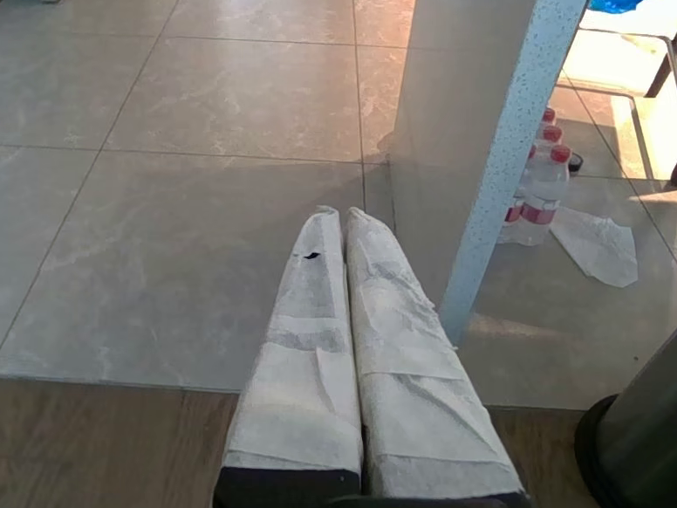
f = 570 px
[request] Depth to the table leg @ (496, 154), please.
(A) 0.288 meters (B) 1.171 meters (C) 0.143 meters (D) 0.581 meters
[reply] D
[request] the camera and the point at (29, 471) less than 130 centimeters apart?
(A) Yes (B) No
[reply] A
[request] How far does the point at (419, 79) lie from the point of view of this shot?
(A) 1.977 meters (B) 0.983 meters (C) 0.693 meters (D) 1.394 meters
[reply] B
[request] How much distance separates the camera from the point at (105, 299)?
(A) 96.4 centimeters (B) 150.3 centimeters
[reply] A
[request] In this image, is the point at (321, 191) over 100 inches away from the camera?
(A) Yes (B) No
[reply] B
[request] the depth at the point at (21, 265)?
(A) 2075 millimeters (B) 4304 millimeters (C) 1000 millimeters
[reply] C
